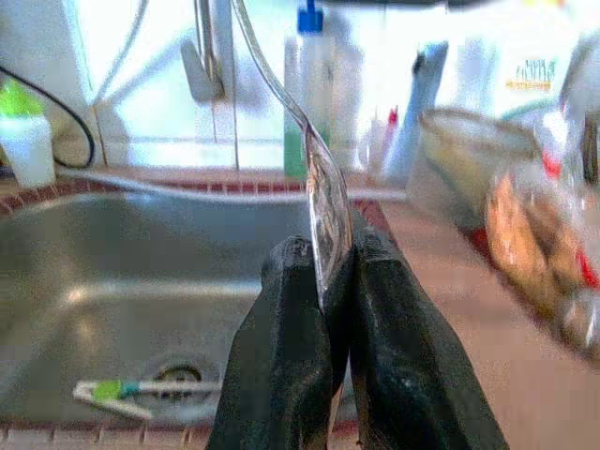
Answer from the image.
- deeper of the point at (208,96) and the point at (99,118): The point at (99,118).
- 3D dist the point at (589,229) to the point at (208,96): 39 cm.
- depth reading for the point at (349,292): 7 cm.
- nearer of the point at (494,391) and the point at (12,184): The point at (494,391).
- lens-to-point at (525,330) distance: 23 cm.
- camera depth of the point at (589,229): 25 cm.
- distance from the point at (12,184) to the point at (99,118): 13 cm.
